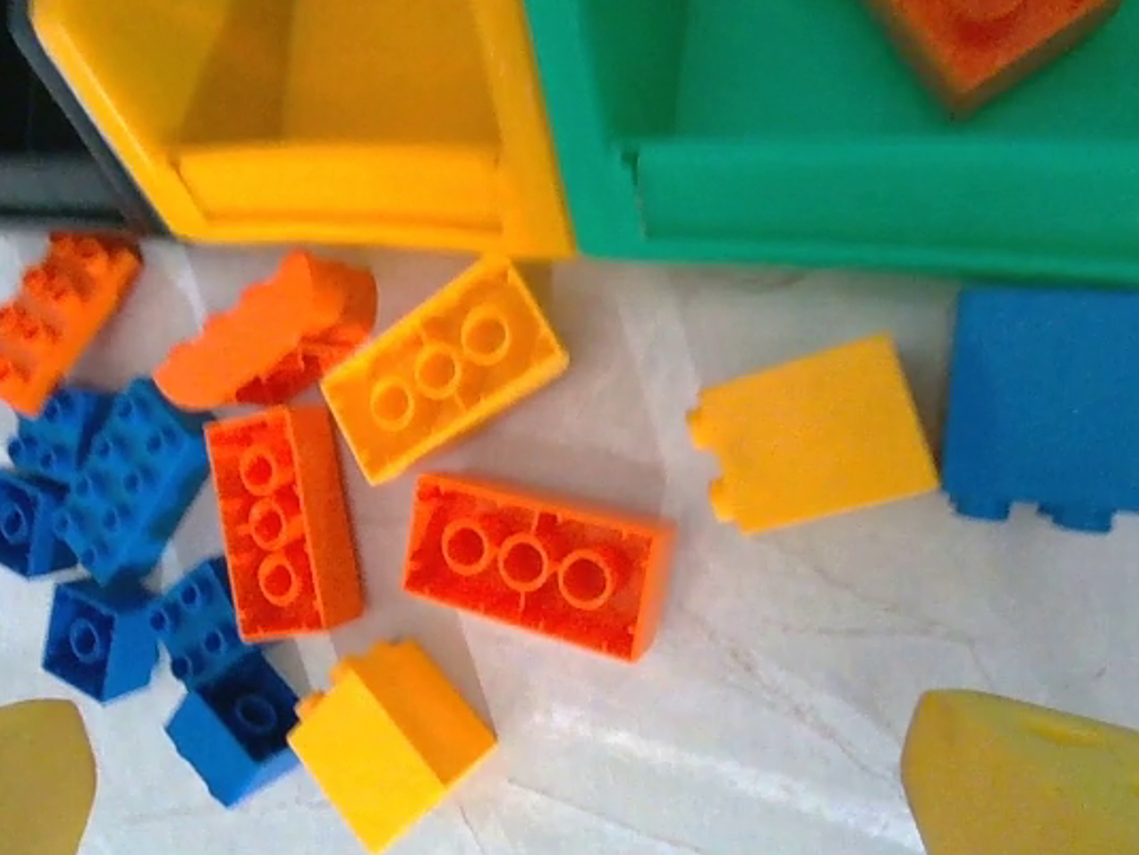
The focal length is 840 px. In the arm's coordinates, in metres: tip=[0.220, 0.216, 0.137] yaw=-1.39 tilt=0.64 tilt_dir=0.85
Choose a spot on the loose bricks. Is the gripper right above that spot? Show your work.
Loose bricks: pixel (534, 568)
Where the gripper would land: (706, 578)
Gap right in the picture ≈ -0.040 m
Gap up in the picture ≈ 0.002 m
Picture right, in the arm's axes = (cos(yaw), sin(yaw)) = (cos(-1.39), sin(-1.39)) = (0.180, -0.984)
Picture up, in the arm's axes = (-sin(yaw), cos(yaw)) = (0.984, 0.180)
Move = gap right · picture right + gap up · picture up = -0.040 · (0.180, -0.984) + 0.002 · (0.984, 0.180) = (-0.005, 0.040) m
New position = tip + move = (0.220, 0.216) + (-0.005, 0.040) = (0.215, 0.256) m
Distance to move = √((-0.005)² + 0.040²) = 0.040 m
Lined up (within 0.02 m)? 0.040 ≥ 0.02, so no
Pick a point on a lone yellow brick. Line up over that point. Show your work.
Lone yellow brick: pixel (810, 432)
Where the gripper would land: (706, 578)
Gap right in the picture ≈ 0.027 m
Gap up in the picture ≈ 0.035 m
Picture right, in the arm's axes = (cos(yaw), sin(yaw)) = (cos(-1.39), sin(-1.39)) = (0.180, -0.984)
Picture up, in the arm's axes = (-sin(yaw), cos(yaw)) = (0.984, 0.180)
Move = gap right · picture right + gap up · picture up = 0.027 · (0.180, -0.984) + 0.035 · (0.984, 0.180) = (0.039, -0.020) m
New position = tip + move = (0.220, 0.216) + (0.039, -0.020) = (0.259, 0.196) m
Distance to move = √(0.039² + (-0.020)²) = 0.044 m
Lined up to begin with (within 0.02 m)? 0.044 ≥ 0.02, so no
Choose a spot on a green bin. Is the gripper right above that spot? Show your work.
Green bin: pixel (831, 147)
Where the gripper would land: (706, 578)
Gap right in the picture ≈ 0.033 m
Gap up in the picture ≈ 0.085 m
Picture right, in the arm's axes = (cos(yaw), sin(yaw)) = (cos(-1.39), sin(-1.39)) = (0.180, -0.984)
Picture up, in the arm's axes = (-sin(yaw), cos(yaw)) = (0.984, 0.180)
Move = gap right · picture right + gap up · picture up = 0.033 · (0.180, -0.984) + 0.085 · (0.984, 0.180) = (0.090, -0.017) m
New position = tip + move = (0.220, 0.216) + (0.090, -0.017) = (0.310, 0.199) m
Distance to move = √(0.090² + (-0.017)²) = 0.092 m
Lined up (within 0.02 m)? 0.092 ≥ 0.02, so no
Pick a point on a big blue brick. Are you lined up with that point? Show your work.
Big blue brick: pixel (1055, 407)
Where the gripper would land: (706, 578)
Gap right in the picture ≈ 0.068 m
Gap up in the picture ≈ 0.038 m
Picture right, in the arm's axes = (cos(yaw), sin(yaw)) = (cos(-1.39), sin(-1.39)) = (0.180, -0.984)
Picture up, in the arm's axes = (-sin(yaw), cos(yaw)) = (0.984, 0.180)
Move = gap right · picture right + gap up · picture up = 0.068 · (0.180, -0.984) + 0.038 · (0.984, 0.180) = (0.050, -0.060) m
New position = tip + move = (0.220, 0.216) + (0.050, -0.060) = (0.270, 0.156) m
Distance to move = √(0.050² + (-0.060)²) = 0.078 m
Lined up (within 0.02 m)? 0.078 ≥ 0.02, so no
